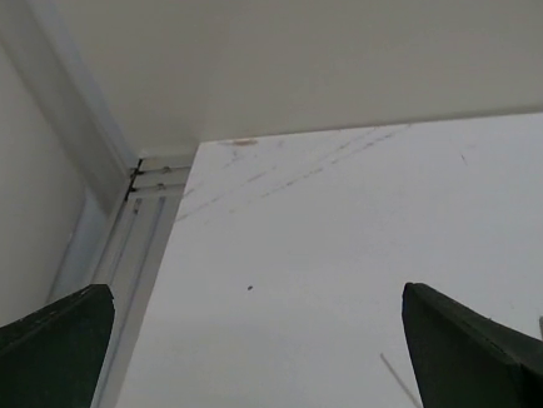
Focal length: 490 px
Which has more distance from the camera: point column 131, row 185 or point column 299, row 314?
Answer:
point column 131, row 185
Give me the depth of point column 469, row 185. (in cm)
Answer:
about 47 cm
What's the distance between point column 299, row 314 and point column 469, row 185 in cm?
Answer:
about 21 cm
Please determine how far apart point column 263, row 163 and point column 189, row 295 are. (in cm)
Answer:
about 18 cm
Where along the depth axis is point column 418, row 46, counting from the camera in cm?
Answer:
about 49 cm
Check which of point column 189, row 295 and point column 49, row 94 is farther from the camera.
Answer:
point column 49, row 94
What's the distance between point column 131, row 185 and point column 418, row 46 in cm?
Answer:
about 35 cm
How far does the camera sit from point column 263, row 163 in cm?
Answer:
about 55 cm
